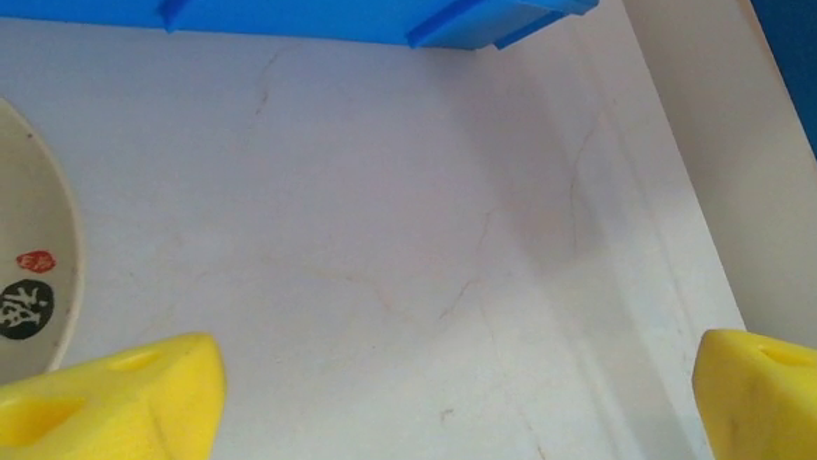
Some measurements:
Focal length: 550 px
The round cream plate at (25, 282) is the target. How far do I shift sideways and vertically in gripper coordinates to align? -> Left: 13.3 cm, down: 3.7 cm
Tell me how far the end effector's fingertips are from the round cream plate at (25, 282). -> Approx. 15.2 cm
